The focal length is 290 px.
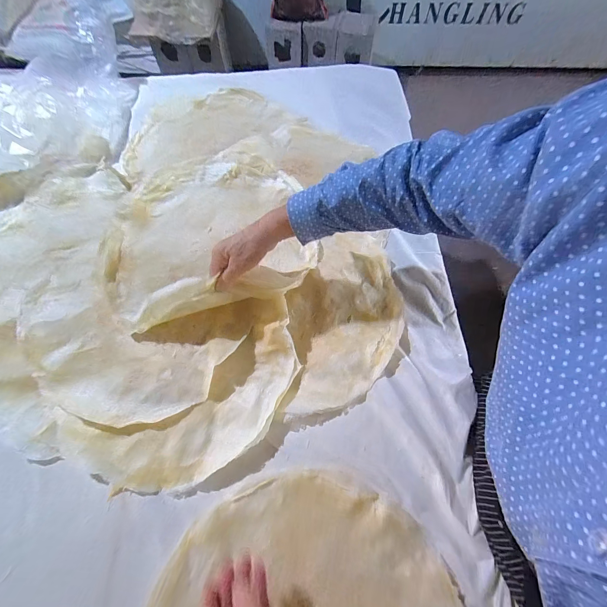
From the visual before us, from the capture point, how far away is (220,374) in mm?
446

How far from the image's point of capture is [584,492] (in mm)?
165

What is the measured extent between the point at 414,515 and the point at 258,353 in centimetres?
30.8

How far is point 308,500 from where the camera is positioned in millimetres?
395

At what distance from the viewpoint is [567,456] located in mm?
185

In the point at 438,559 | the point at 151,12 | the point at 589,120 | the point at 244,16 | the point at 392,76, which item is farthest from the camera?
the point at 244,16

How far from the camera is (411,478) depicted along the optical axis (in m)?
0.407

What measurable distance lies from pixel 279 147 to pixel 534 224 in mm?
539

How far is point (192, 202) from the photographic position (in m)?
0.564

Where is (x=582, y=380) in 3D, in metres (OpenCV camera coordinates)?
(0.178, 0.049, 0.188)

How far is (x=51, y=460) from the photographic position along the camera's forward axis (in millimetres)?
417

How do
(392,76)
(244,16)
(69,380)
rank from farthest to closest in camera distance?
(244,16), (392,76), (69,380)

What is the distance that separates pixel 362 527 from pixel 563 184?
424mm

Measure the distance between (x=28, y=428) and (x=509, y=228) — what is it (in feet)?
2.168

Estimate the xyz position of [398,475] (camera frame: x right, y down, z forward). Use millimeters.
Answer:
(132, 240, 408)

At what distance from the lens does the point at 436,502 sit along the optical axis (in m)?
0.395

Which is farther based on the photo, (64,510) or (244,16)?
(244,16)

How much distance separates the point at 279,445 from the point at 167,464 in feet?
0.519

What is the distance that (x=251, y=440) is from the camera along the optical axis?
404mm

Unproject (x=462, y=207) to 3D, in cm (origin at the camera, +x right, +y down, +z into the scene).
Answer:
(14.9, -9.0, 27.5)

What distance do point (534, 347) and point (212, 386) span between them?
0.393m

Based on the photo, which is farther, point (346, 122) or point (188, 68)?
point (188, 68)
